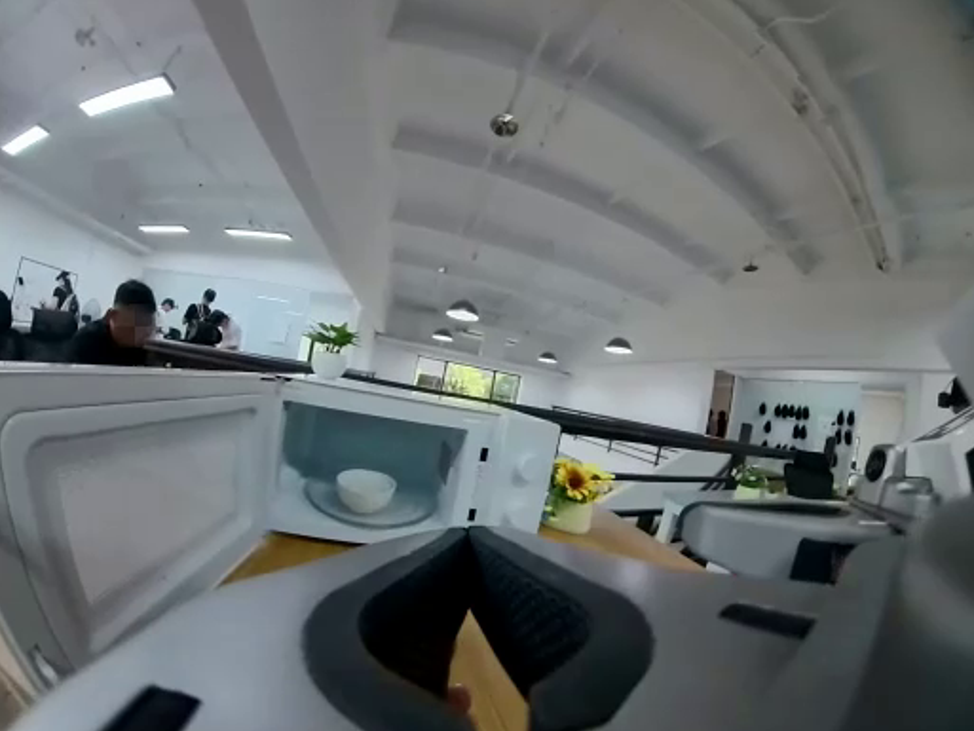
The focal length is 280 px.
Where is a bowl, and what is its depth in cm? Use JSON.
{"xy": [363, 488], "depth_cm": 44.6}
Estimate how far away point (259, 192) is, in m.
3.010
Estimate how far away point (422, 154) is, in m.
2.818
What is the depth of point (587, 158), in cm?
252.6
